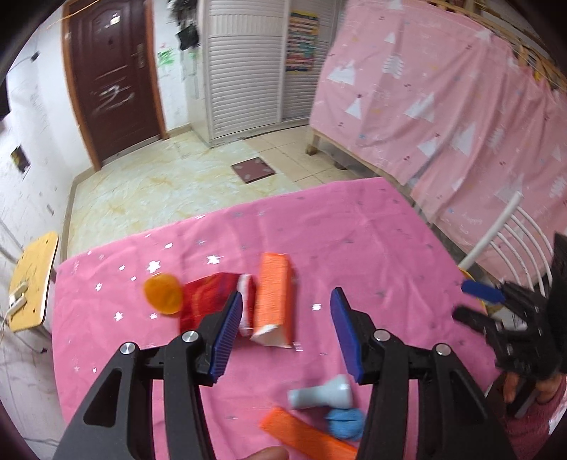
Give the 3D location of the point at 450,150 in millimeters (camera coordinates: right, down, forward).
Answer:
(958, -526, 911)

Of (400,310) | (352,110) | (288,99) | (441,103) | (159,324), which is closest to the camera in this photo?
(159,324)

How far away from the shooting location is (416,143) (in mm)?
1055

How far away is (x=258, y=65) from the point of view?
139.1 centimetres

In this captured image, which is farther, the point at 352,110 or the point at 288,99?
the point at 288,99

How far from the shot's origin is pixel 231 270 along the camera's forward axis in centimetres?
23.0

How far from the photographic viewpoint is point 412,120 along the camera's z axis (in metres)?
1.011

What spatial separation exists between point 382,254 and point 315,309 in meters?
0.119

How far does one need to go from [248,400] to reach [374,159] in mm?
1478

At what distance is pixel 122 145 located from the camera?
1628 millimetres

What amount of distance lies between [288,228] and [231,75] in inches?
69.21

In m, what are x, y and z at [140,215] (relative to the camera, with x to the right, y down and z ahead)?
(-0.989, -0.176, 1.243)

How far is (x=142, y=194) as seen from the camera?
1362 mm

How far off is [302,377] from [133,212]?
61.83 inches

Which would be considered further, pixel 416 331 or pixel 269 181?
pixel 269 181

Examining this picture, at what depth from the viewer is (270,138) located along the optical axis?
6.336 ft

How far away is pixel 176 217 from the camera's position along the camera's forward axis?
125.6 centimetres

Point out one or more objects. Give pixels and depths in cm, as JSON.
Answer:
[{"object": "orange disc", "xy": [163, 294], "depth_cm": 17.7}, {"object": "pink tablecloth", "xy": [354, 241], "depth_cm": 27.0}, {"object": "grey cup", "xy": [323, 393], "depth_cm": 14.1}]
